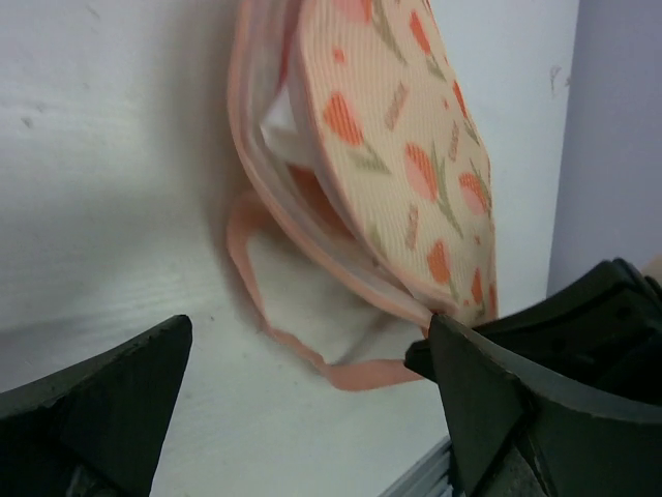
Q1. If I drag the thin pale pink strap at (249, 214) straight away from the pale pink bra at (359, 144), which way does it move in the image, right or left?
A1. left

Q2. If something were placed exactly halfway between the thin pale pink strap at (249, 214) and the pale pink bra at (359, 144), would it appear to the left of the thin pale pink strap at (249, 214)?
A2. no

